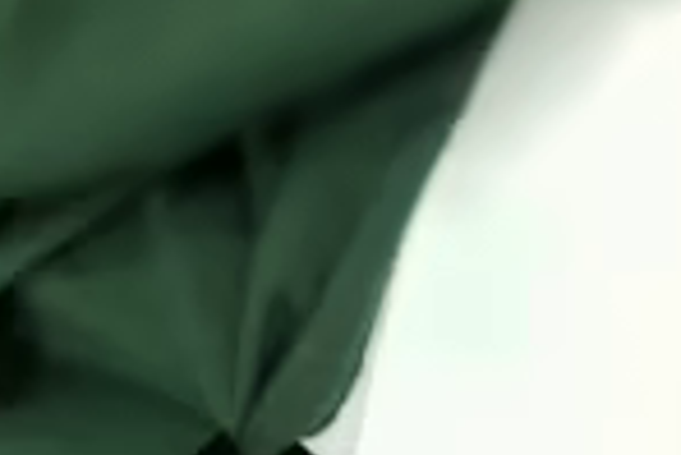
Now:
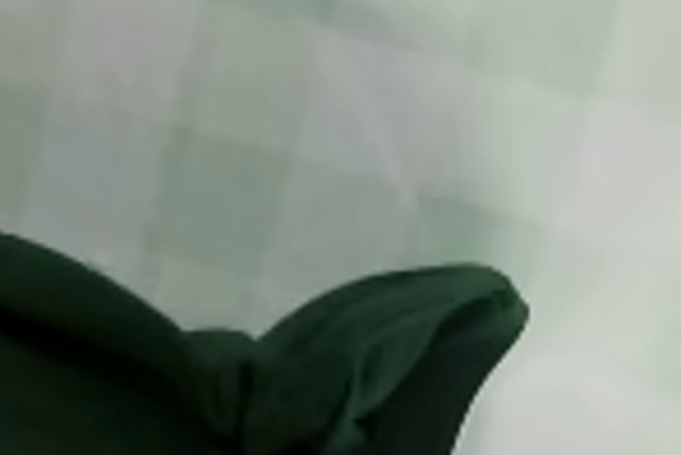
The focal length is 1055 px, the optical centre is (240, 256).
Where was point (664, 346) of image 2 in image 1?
out of view
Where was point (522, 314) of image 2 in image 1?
out of view
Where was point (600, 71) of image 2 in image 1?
out of view
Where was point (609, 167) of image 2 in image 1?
out of view
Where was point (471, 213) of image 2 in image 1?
out of view
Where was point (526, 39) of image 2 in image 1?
out of view
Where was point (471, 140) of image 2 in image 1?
out of view
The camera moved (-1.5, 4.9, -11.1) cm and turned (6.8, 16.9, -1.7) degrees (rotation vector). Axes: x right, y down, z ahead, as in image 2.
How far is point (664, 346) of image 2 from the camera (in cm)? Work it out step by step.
Same point in image 1: out of view, so can't triangulate
Estimated depth ≈ 31.1 cm
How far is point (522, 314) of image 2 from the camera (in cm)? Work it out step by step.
Same point in image 1: out of view, so can't triangulate
Estimated depth ≈ 31.9 cm
